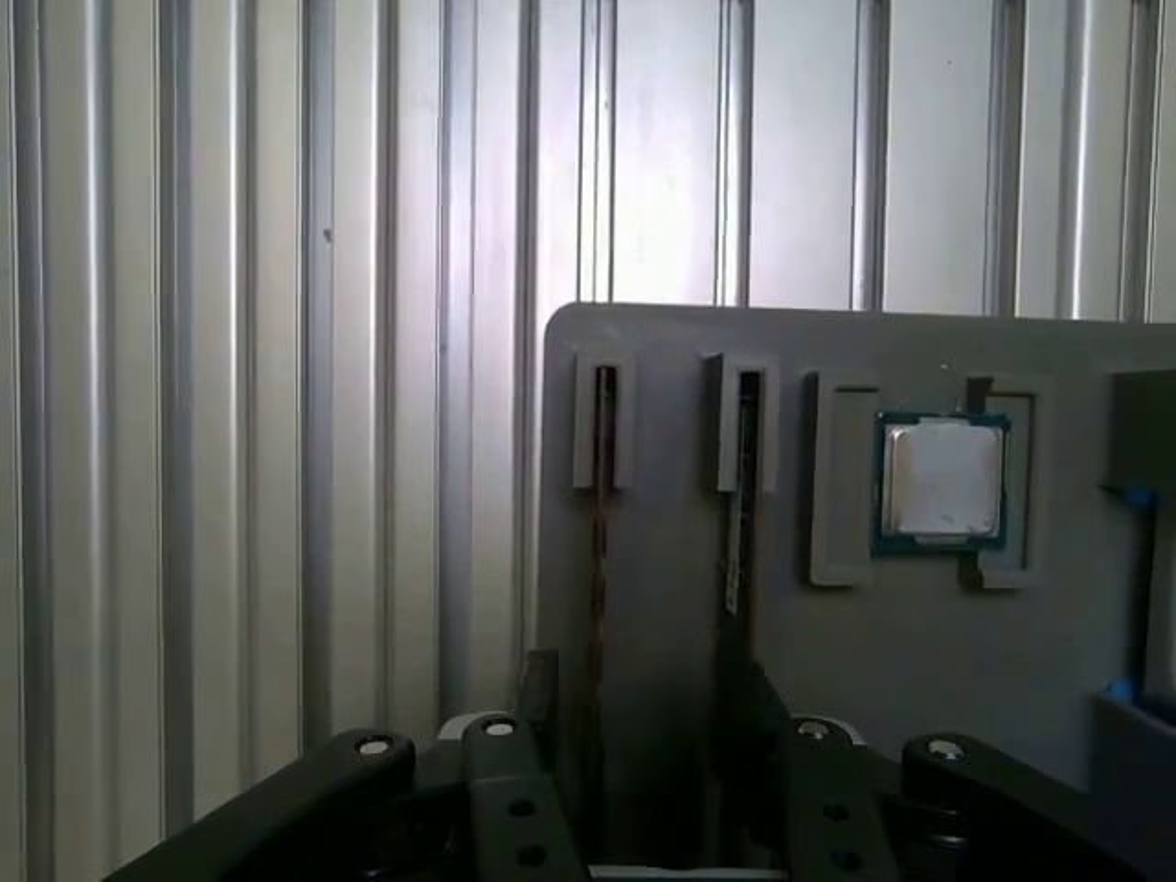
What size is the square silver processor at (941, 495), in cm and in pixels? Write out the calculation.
Real size ~ 3.2 cm
Endpoints: (939, 541), (945, 420)
Size in pixels = sqrt((945 - 939)**2 + (541 - 420)**2) = 121 px
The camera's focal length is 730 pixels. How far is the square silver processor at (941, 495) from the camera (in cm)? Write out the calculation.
Depth = focal length * real size / size in pixels = 730 * 3.2 / 121 = 19.3 cm
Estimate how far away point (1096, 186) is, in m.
0.207
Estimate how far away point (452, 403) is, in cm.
20.6
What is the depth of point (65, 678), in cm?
20.8
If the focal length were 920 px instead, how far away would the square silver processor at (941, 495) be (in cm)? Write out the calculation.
Depth = focal length * real size / size in pixels = 920 * 3.2 / 121 = 24.3 cm
